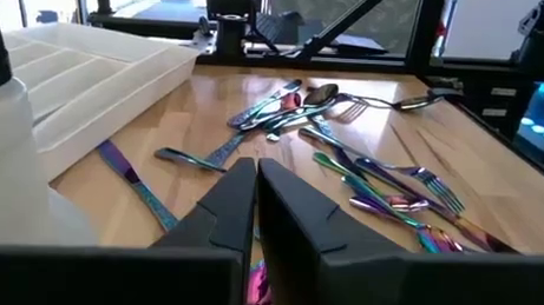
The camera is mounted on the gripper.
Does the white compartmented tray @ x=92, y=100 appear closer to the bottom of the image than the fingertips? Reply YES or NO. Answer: NO
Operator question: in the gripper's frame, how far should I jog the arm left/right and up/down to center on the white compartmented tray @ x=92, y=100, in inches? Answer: left by 6 in and down by 3 in
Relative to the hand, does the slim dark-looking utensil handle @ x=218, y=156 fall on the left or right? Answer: left
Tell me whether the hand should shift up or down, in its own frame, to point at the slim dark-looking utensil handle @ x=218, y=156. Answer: down
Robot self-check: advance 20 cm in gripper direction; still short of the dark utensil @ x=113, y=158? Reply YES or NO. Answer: YES
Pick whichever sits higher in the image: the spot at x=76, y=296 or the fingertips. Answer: the fingertips
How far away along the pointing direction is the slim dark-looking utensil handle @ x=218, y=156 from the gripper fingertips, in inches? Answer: 12 in
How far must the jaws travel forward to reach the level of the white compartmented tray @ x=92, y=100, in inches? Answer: 13 in
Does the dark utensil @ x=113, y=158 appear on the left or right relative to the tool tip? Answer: left
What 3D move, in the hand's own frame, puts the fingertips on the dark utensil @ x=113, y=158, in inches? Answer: left by 5 in, down by 6 in and forward by 11 in
